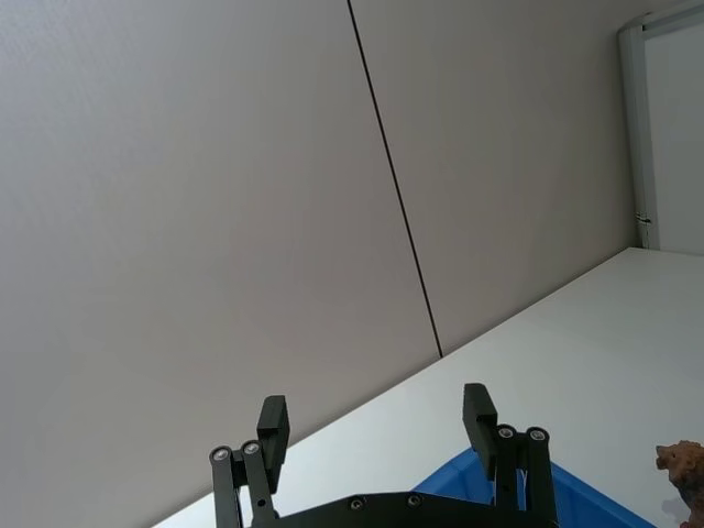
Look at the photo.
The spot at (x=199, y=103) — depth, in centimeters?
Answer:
~42.5 cm.
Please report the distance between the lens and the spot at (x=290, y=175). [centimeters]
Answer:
~47.4 cm.
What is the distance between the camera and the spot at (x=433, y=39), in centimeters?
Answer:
~52.6 cm.
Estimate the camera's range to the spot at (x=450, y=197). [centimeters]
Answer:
~56.9 cm.
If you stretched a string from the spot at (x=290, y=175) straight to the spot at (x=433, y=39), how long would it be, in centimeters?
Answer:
~24.8 cm.
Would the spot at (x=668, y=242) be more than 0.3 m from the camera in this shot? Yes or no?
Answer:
Yes.
